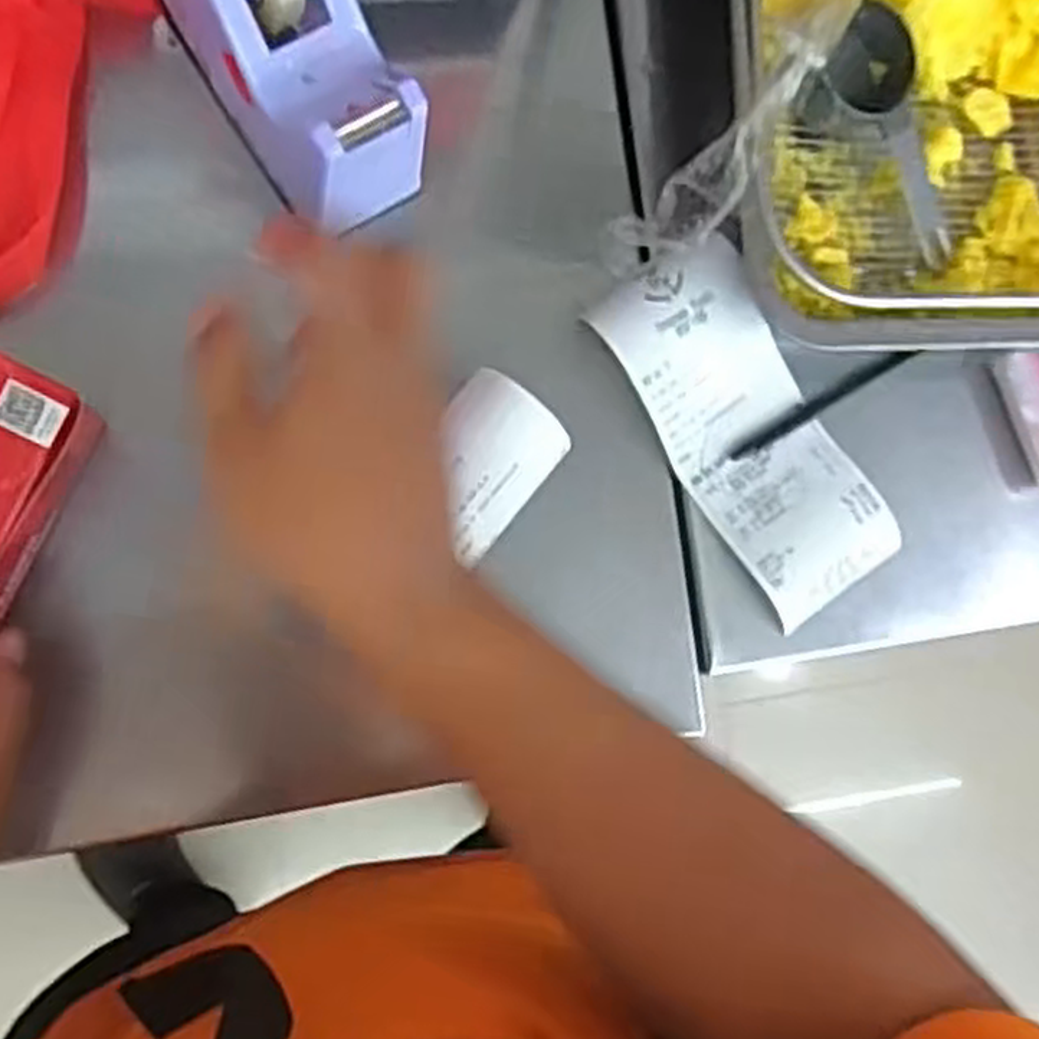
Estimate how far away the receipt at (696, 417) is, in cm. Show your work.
Opposite edges: (645, 277), (841, 597)
Physical size ≈ 18.6 cm
Apparent size = √((841 - 645)² + (597 - 277)²) = 375 px
Focal length ≈ 1090 px
Distance = focal length · physical size / apparent size = 1090 · 18.6 / 375 = 54.1 cm
